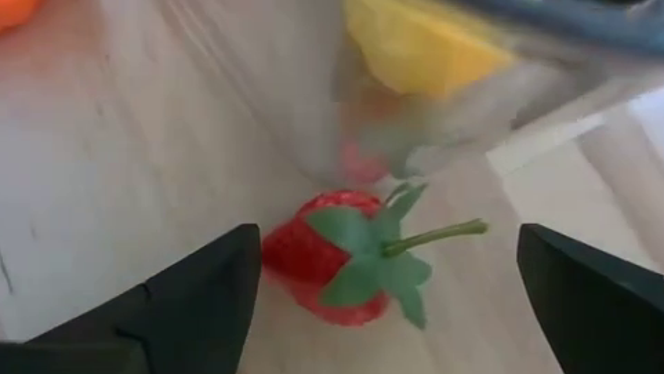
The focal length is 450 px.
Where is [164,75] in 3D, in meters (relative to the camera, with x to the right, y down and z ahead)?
(-0.047, -0.032, 0.129)

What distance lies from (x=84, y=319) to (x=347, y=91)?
9.2 cm

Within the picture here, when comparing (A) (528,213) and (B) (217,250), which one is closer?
(B) (217,250)

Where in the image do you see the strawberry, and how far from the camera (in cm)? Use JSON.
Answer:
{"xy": [332, 260], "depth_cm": 9.5}

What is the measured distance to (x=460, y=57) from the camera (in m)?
0.099

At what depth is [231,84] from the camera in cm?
13.1

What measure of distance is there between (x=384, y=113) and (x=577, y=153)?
0.208 feet

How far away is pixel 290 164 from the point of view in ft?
0.418

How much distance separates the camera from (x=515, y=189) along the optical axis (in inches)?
5.21

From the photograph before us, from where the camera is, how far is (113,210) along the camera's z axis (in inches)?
4.75

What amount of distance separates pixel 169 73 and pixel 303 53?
0.039 m

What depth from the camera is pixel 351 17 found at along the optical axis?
0.108 metres

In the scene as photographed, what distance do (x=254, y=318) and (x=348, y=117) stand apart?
0.061 meters

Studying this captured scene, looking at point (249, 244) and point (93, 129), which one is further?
point (93, 129)

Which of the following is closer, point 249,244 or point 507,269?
point 249,244

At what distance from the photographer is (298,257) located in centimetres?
10.0

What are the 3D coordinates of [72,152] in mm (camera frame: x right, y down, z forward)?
(-69, -9, 123)

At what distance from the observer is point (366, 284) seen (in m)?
0.096
